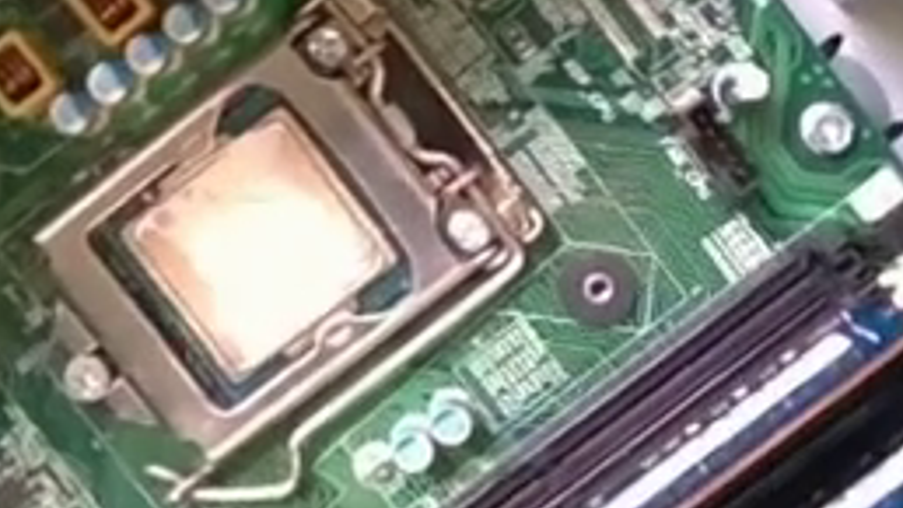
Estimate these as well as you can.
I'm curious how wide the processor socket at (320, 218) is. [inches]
2.6
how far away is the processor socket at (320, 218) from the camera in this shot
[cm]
21.3
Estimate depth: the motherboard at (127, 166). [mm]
214
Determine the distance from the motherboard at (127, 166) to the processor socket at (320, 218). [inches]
1.2
